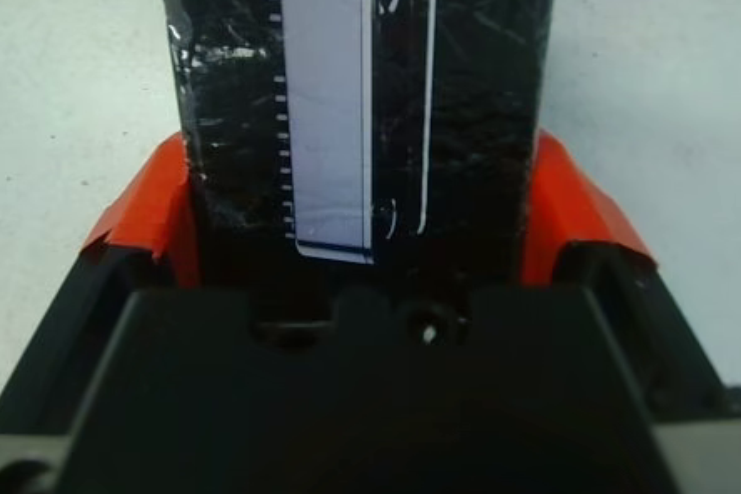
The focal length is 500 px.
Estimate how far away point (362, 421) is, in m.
0.048
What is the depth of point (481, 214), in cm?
9.3
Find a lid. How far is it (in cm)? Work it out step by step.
Location: (357, 9)
Edge pixels: (169, 22), (548, 22)
Apparent span = 548 - 169 = 379 px
Physical span ≈ 6.2 cm
Depth = focal length * physical span / apparent span = 500 * 6.2 / 379 = 8.2 cm
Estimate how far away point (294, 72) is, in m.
0.085
